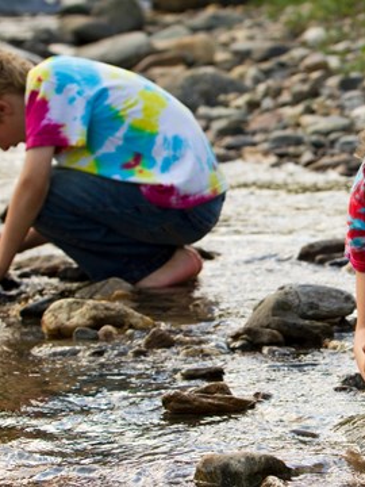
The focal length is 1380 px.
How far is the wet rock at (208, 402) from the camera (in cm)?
399.6
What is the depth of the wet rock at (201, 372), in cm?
438.7
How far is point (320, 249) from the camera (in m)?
6.340
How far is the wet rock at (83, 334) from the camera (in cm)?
496.9
